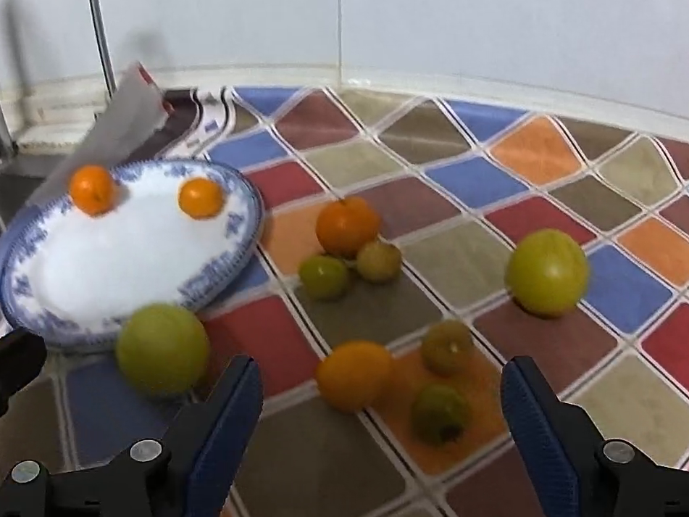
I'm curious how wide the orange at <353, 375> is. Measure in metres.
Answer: Just about 0.038 metres.
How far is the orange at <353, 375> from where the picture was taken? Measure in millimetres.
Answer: Looks like 199 millimetres.
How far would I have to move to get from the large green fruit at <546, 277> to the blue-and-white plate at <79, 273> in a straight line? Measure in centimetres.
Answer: approx 31.6 centimetres
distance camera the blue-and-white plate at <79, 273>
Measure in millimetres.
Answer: 273 millimetres.
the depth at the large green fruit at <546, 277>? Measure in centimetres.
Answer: 23.9 centimetres or so.
